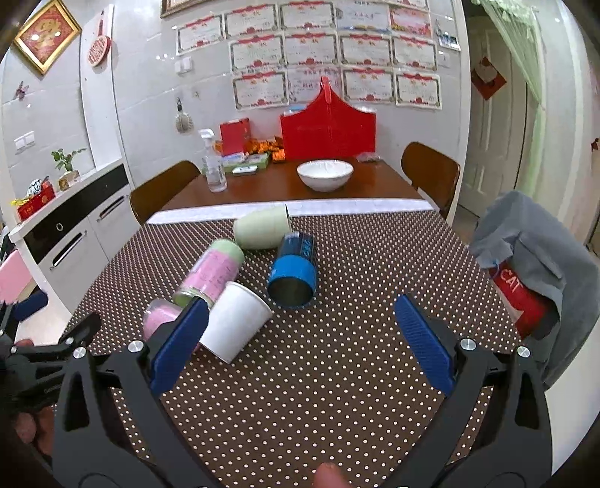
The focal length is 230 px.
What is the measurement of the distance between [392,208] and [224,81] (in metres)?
1.02

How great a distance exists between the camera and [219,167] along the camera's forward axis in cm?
73.3

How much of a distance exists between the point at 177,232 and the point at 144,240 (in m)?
0.10

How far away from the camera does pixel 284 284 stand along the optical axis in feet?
1.00

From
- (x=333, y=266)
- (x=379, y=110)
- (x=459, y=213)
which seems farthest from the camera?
(x=459, y=213)

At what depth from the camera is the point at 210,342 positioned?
0.753ft

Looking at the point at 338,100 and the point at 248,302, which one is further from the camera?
the point at 338,100

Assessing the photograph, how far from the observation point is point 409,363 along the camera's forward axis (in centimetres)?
23.0

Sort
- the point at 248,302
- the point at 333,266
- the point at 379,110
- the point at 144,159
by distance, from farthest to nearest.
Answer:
the point at 144,159
the point at 379,110
the point at 333,266
the point at 248,302

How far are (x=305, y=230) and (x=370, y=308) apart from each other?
0.784ft

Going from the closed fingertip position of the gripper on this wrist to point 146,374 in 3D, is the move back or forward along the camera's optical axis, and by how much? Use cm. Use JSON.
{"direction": "back", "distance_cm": 7.5}

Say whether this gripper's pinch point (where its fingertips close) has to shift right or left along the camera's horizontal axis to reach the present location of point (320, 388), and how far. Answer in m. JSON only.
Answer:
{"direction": "right", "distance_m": 0.020}

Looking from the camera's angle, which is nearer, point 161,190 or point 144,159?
point 161,190

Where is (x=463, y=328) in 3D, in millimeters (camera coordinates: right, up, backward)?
(234, -139, -252)

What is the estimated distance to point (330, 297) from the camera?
339 mm

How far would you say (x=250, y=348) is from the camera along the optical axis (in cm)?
27.3

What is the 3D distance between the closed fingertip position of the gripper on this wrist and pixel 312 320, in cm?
19.7

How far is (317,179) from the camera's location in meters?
0.63

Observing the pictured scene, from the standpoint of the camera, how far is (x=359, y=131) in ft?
2.98

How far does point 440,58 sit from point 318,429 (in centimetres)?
149.3

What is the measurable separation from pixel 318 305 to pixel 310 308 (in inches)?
0.51

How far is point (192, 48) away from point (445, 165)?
1.33 m

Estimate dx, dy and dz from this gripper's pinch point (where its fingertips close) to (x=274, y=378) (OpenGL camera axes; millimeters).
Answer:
(-33, -138, -106)

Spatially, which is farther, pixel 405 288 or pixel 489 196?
pixel 489 196

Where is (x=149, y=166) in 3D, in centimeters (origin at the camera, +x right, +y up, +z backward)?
(-97.2, 42.0, -120.4)

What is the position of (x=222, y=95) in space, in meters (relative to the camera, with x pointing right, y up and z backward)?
(-0.404, 0.705, -0.997)

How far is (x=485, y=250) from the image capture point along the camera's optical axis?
48.8 cm
